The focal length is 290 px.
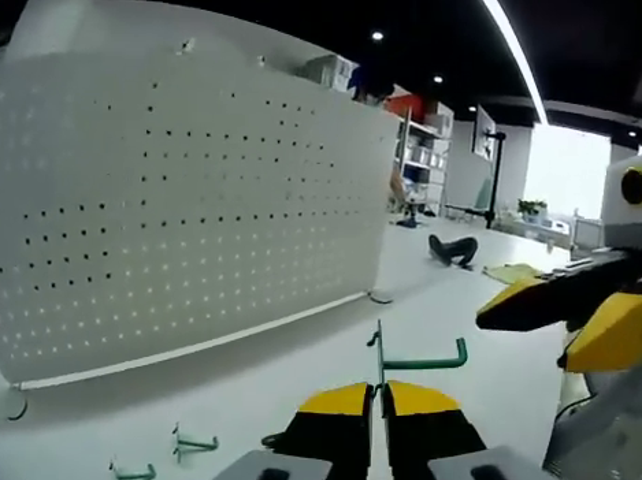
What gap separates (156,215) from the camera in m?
0.30

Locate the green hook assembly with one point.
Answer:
(418, 364)

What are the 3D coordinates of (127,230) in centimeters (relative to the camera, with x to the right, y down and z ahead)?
(-22.2, -1.2, 27.6)

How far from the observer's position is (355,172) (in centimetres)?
49.4

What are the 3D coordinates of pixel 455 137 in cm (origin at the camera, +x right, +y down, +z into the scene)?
(251.6, -202.2, 490.7)

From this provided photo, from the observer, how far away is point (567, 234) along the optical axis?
7.788ft

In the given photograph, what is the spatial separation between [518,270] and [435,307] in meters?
0.48

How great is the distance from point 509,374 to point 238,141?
49.7cm

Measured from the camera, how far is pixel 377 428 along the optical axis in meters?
0.25

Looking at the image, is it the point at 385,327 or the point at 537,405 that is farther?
the point at 385,327

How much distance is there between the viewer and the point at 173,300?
33.2cm

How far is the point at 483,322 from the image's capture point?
143 millimetres

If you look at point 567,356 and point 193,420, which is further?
point 193,420

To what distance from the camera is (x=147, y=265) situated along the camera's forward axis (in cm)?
30.0

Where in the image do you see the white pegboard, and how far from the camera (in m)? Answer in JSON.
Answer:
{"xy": [173, 220], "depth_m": 0.313}

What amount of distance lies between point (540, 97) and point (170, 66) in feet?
15.18

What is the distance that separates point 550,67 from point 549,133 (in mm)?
1858

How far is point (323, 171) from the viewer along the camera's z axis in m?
0.45

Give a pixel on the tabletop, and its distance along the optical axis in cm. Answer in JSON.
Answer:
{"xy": [284, 371], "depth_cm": 34.6}

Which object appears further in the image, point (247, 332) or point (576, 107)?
point (576, 107)
